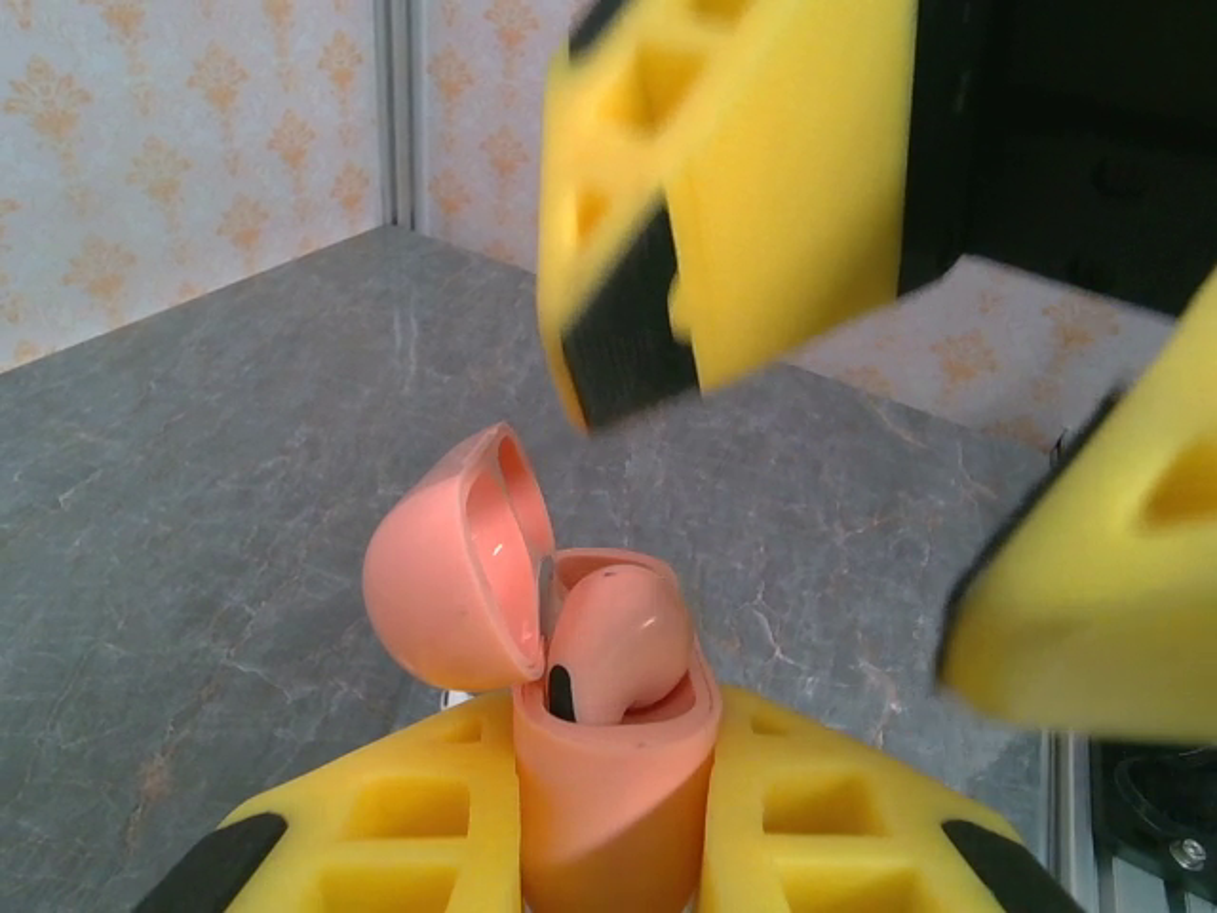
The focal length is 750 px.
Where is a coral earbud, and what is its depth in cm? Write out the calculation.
Pixel: (622, 636)
Opposite edges: (550, 644), (691, 644)
Apparent size = 691 - 550 = 141 px
Actual size ≈ 1.5 cm
Depth = focal length * actual size / apparent size = 750 * 1.5 / 141 = 8.0 cm
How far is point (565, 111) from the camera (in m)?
0.08
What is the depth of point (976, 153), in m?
0.10
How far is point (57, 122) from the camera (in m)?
0.53
